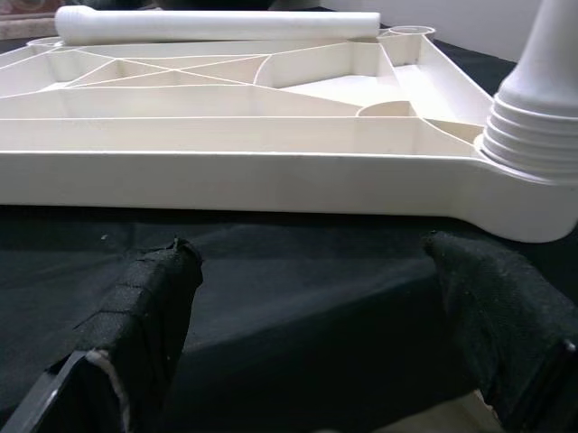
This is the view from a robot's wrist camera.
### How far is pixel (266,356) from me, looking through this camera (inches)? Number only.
5.7

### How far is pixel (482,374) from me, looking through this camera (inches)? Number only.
2.9

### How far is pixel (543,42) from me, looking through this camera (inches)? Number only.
5.6

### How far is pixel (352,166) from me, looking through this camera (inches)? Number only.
6.6

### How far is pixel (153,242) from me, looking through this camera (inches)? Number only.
7.2

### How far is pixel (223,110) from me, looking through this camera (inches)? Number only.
9.8

